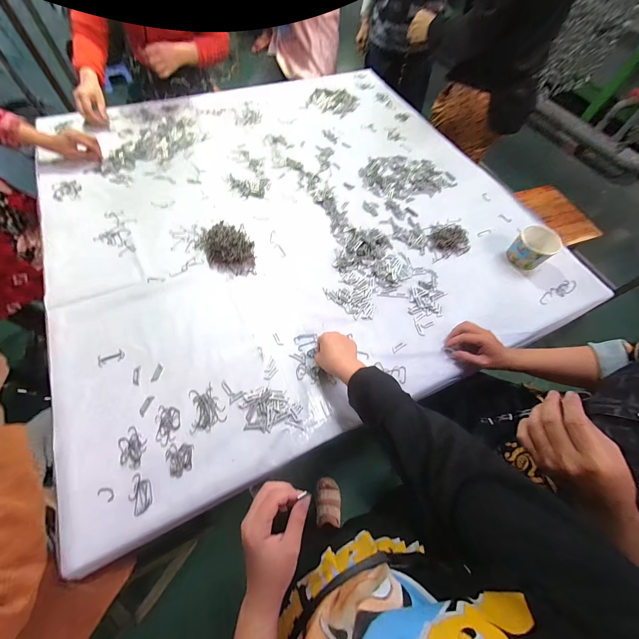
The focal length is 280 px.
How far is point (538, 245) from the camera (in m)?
0.669
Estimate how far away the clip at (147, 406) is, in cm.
51.1
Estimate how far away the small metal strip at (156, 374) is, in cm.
54.1
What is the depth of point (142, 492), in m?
0.445
